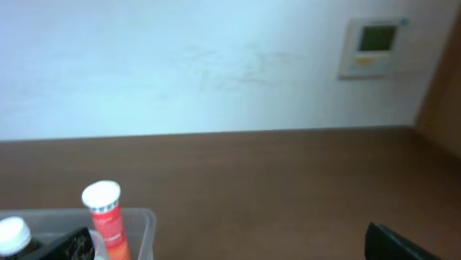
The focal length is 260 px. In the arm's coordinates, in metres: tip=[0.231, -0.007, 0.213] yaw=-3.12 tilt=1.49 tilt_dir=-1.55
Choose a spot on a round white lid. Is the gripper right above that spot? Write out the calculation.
Round white lid: at (8, 236)
Spot straight below the gripper: below the image
Gap right in the image ≈ -0.188 m
Gap up in the image ≈ 0.095 m
Image right, in the arm's axes = (cos(yaw), sin(yaw)) = (cos(-3.12), sin(-3.12)) = (-1.000, -0.022)
Image up, in the arm's axes = (-sin(yaw), cos(yaw)) = (0.022, -1.000)
Move = gap right * image right + gap up * image up = -0.188 * (-1.000, -0.022) + 0.095 * (0.022, -1.000) = (0.190, -0.091) m
New position = tip + move = (0.231, -0.007) + (0.190, -0.091) = (0.421, -0.098) m
Distance to move = sqrt(0.190^2 + (-0.091)^2) = 0.211 m
Lined up (within 0.02 m)? 0.211 >= 0.02, so no
